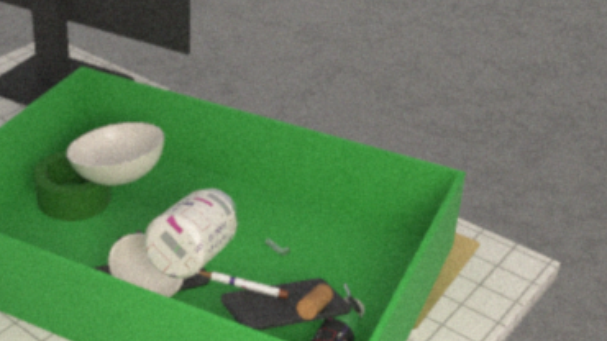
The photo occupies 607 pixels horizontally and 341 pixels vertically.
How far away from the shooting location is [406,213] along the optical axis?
53.39 inches

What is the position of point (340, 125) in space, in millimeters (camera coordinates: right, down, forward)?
(103, -129, 2786)

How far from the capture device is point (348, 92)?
9.664ft

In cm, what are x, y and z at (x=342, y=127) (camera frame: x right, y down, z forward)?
(10.7, -12.4, 277.9)

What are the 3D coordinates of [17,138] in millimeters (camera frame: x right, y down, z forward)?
(-407, -44, 1344)

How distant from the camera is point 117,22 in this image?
1514mm

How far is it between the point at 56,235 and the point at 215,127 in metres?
0.279

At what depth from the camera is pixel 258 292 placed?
1154 mm

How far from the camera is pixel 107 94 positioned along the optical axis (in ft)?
4.803

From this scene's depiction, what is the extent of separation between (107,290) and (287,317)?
0.207 metres

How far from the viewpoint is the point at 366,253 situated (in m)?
1.327

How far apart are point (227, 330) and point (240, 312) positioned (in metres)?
0.082

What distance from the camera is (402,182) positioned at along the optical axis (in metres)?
1.332

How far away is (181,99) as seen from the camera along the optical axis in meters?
1.411

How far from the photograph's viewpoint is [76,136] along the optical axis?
4.909ft
